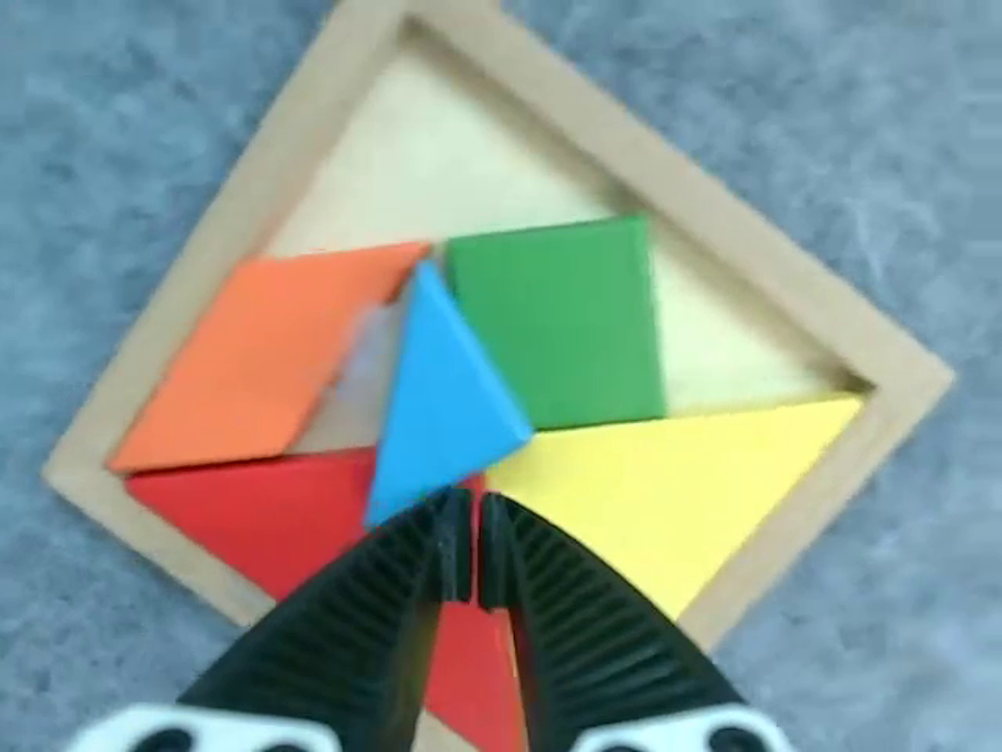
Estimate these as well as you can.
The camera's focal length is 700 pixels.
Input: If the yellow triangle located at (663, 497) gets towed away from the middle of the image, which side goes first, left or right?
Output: right
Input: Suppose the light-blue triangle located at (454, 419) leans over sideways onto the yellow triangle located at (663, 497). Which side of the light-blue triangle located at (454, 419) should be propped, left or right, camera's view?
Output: right
